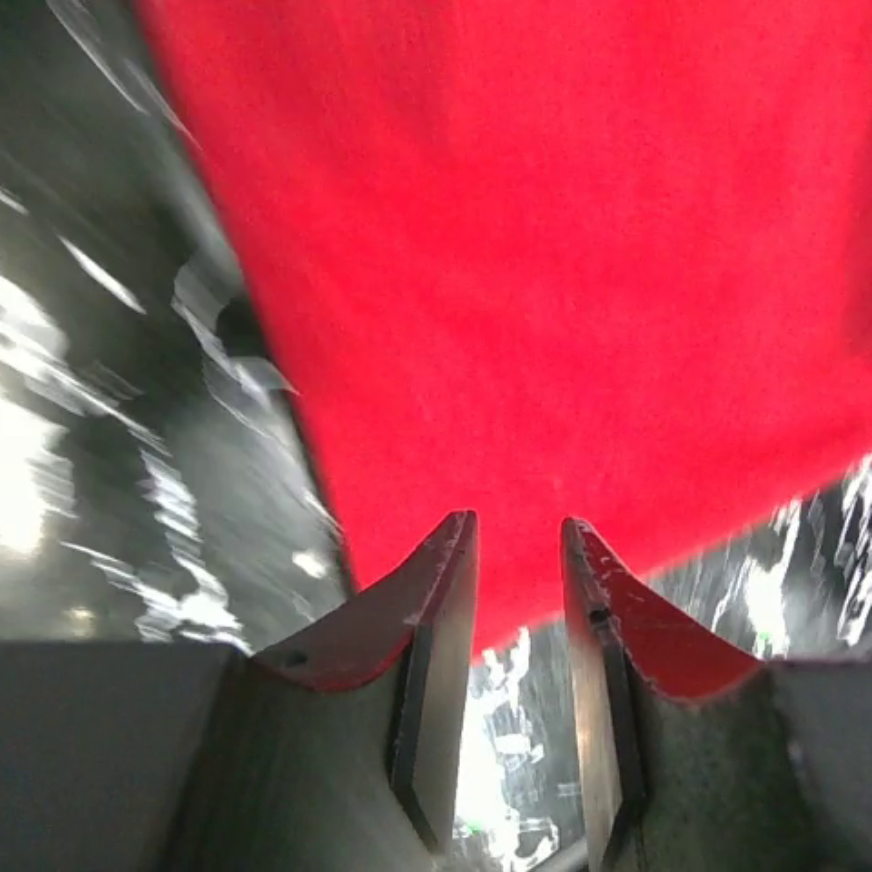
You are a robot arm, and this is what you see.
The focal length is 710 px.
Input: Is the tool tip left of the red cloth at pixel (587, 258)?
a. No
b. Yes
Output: b
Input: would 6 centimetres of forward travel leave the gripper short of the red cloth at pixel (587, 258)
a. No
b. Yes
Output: b
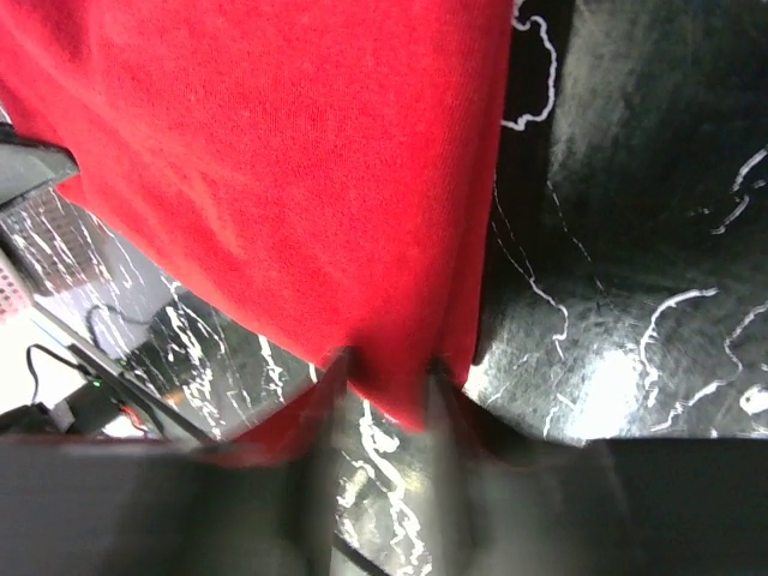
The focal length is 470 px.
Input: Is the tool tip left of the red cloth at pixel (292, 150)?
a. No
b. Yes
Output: a
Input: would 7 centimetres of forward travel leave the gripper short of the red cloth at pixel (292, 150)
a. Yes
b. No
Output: b
